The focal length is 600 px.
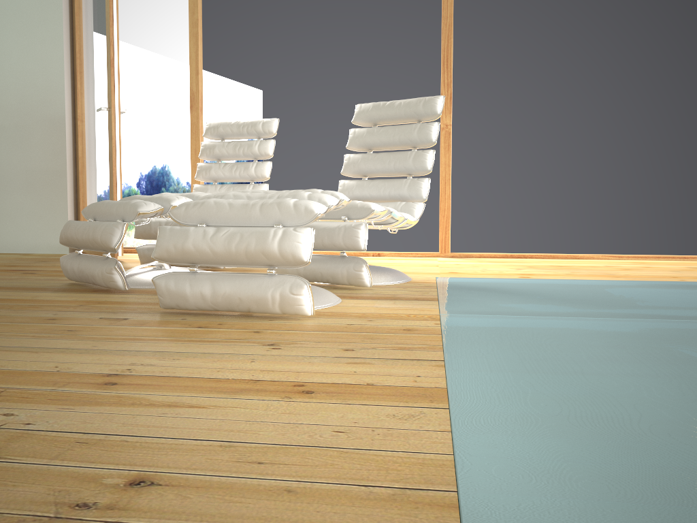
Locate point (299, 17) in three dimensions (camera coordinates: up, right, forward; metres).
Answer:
(1.66, -0.36, 4.44)

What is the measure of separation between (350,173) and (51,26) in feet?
9.22

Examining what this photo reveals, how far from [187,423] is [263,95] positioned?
3.78m

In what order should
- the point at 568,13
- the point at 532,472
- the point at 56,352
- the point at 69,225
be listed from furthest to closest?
the point at 568,13 → the point at 69,225 → the point at 56,352 → the point at 532,472

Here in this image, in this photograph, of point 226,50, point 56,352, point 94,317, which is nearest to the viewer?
point 56,352

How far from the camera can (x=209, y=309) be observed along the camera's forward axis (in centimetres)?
202

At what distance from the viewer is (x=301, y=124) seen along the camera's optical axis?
177 inches

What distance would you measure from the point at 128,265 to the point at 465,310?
95.1 inches

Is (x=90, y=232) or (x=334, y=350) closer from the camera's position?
(x=334, y=350)

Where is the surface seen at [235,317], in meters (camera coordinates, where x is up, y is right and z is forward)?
(-0.25, -0.37, 2.00)

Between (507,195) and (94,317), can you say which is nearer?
(94,317)

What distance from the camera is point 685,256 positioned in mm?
4169

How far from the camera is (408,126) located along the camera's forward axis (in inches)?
128

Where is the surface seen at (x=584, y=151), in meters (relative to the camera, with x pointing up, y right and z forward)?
(0.64, 1.66, 4.24)

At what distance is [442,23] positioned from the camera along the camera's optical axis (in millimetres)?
4292

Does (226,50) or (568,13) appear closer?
(568,13)

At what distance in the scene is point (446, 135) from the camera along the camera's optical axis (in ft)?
14.2

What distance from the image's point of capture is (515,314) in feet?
6.81

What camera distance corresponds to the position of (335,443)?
0.94 m

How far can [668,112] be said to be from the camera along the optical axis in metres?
4.15

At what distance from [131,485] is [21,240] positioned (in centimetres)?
450

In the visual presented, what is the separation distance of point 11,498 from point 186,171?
86.1 feet

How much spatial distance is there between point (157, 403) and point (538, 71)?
3850 millimetres
